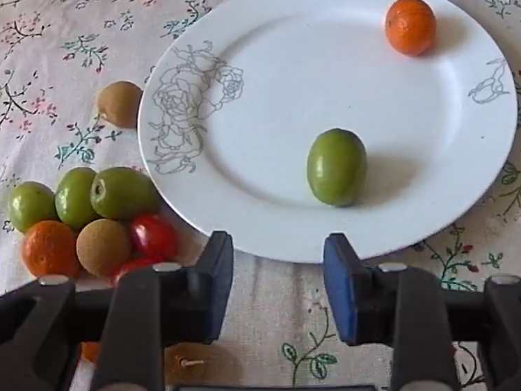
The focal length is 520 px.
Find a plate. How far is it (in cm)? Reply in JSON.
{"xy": [289, 61], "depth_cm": 30.8}
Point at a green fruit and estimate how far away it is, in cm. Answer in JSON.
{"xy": [336, 158], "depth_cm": 22.8}
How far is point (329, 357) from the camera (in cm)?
20.0
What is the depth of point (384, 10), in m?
0.318
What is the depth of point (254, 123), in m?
0.282
